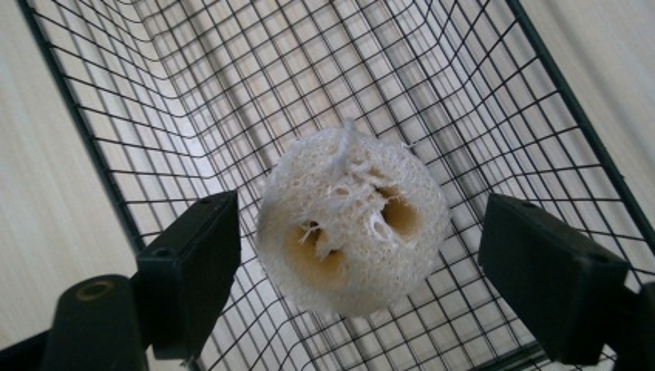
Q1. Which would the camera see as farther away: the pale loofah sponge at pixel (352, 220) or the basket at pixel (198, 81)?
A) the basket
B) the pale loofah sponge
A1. A) the basket

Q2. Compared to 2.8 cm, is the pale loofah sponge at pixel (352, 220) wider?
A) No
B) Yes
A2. B) Yes

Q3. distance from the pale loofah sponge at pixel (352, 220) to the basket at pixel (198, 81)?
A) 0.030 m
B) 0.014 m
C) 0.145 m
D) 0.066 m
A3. C) 0.145 m

